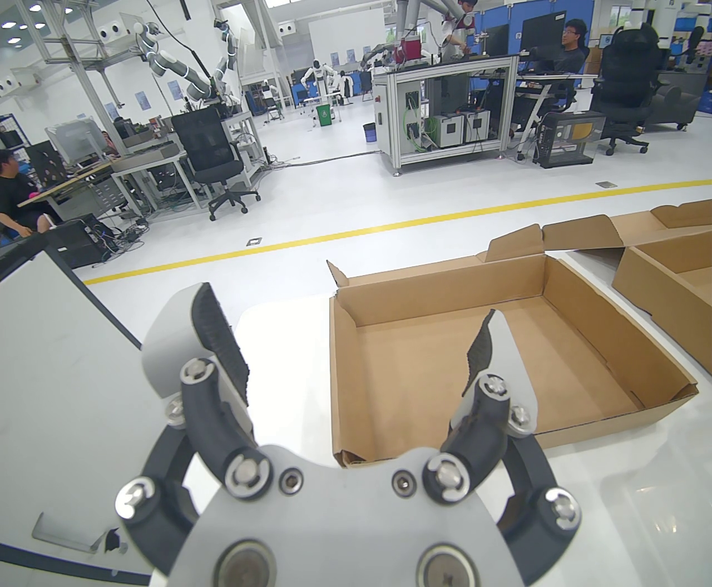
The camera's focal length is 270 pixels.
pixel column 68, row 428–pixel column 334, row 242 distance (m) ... 1.84
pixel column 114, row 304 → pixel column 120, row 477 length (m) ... 2.08
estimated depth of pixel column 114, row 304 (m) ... 1.95
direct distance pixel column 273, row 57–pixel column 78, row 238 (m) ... 5.44
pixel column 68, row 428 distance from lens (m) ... 0.37
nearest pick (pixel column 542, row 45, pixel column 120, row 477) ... pixel column 120, row 477
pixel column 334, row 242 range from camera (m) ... 2.07
